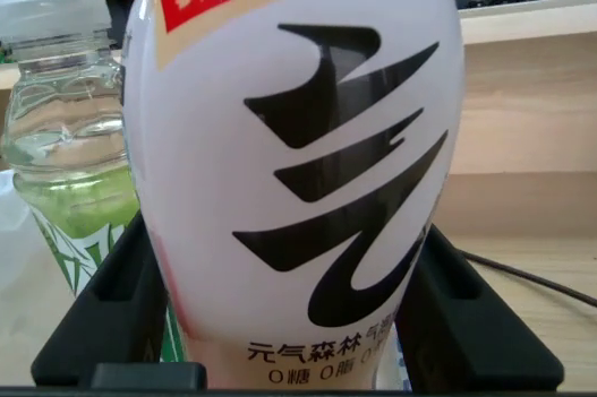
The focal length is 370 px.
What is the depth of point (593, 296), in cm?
26.2
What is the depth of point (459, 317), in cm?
7.5
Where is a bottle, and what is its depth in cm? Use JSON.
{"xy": [296, 94], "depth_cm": 5.2}
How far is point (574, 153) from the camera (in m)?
0.41
